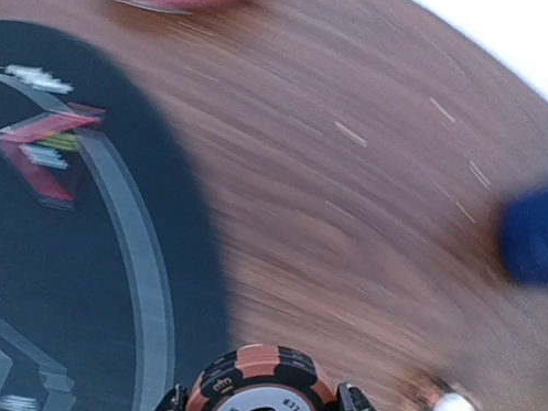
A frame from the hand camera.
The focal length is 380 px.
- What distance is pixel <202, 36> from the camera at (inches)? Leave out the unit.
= 10
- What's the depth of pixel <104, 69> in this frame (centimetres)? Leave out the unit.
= 23
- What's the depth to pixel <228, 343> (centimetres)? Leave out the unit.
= 22
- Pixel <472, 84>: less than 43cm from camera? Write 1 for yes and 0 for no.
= 1
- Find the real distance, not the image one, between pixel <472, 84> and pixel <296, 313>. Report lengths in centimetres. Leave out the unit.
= 24
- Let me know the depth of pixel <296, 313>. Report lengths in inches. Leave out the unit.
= 9
